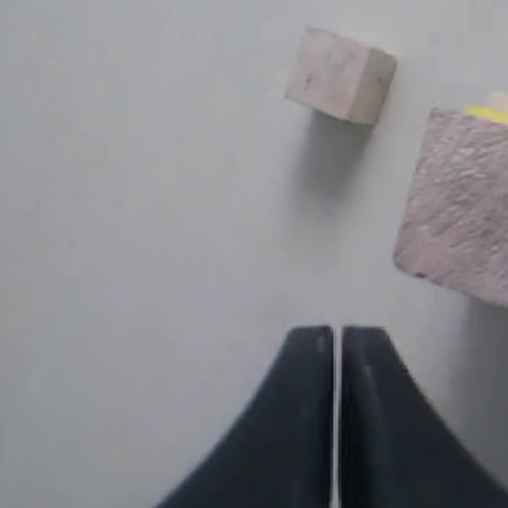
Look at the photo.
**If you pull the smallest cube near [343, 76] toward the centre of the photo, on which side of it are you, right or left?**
left

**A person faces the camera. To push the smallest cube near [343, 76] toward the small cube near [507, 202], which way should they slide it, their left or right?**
left

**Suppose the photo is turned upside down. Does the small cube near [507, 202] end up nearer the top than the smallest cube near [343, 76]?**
yes

